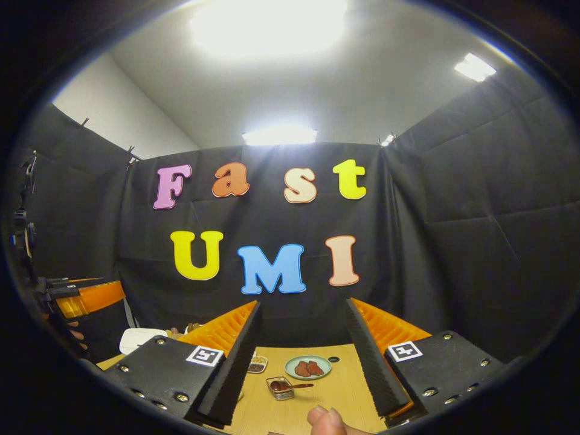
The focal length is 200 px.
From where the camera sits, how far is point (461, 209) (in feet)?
1.689

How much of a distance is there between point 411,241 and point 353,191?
47.1 cm

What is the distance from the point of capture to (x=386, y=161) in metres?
1.139

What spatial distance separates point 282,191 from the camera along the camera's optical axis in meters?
1.084

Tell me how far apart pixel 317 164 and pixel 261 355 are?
1.263m

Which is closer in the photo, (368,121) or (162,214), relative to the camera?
(162,214)

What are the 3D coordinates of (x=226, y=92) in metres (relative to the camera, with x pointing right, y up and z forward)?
(-0.816, 1.781, 1.851)

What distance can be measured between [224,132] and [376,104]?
234.9cm

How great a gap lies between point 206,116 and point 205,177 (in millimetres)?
1971

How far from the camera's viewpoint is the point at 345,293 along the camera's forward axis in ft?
2.986

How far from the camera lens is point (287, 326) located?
2.866 ft

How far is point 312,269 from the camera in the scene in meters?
0.955

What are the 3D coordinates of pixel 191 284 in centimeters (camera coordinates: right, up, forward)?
(-55.3, -41.7, 92.5)

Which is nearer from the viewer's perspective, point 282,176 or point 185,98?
point 282,176

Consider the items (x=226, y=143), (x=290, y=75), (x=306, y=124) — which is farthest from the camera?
(x=226, y=143)

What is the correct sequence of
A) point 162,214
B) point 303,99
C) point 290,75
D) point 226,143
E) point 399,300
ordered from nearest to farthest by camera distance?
point 399,300
point 162,214
point 290,75
point 303,99
point 226,143

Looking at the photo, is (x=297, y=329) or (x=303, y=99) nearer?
(x=297, y=329)

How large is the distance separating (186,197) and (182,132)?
231.6cm

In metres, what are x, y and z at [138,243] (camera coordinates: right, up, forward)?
(-0.962, -0.175, 0.933)

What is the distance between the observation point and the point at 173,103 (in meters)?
1.803

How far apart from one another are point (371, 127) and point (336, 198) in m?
2.292

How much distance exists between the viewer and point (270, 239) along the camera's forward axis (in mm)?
1001

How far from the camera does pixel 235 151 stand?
117.2 centimetres
